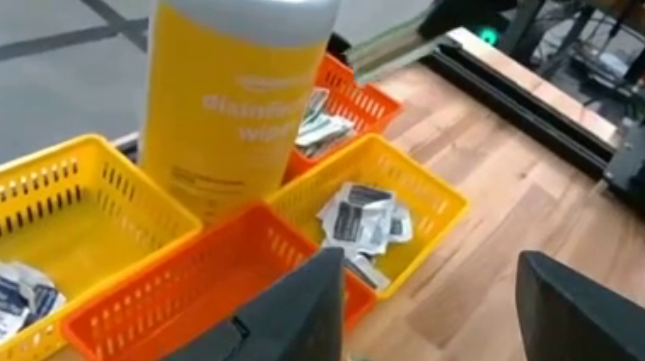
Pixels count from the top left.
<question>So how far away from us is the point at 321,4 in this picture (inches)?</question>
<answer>12.3</answer>
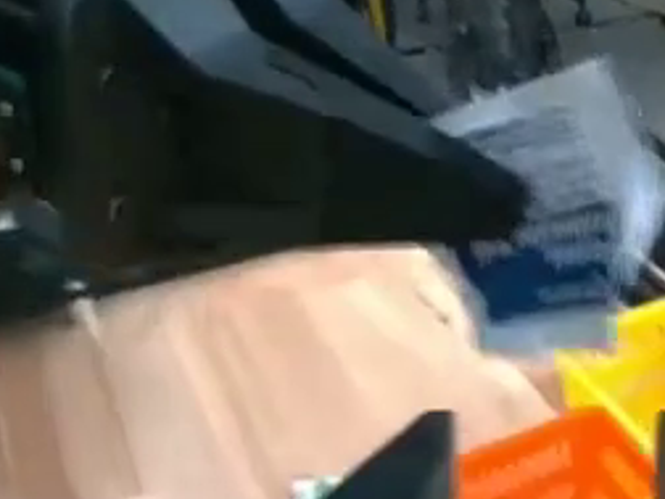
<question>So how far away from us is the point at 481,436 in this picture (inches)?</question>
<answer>17.4</answer>
